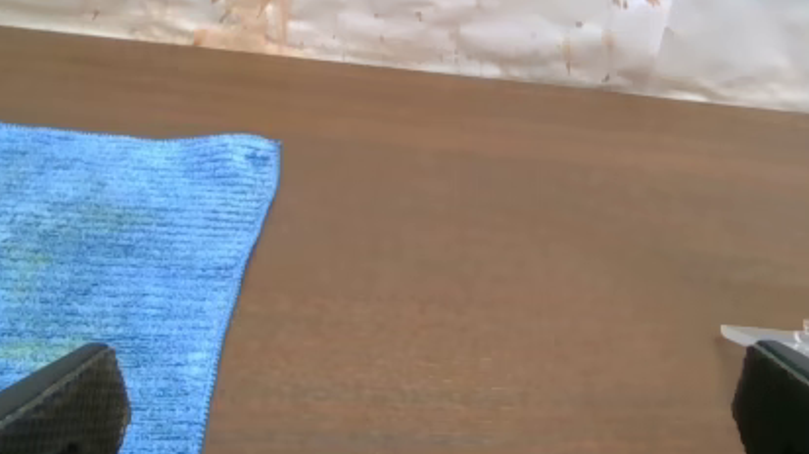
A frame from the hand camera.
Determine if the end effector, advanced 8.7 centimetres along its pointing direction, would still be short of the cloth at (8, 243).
yes
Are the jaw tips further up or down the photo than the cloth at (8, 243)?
down
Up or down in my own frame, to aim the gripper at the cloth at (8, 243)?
down
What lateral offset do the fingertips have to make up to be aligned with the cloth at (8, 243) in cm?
left 23.5 centimetres
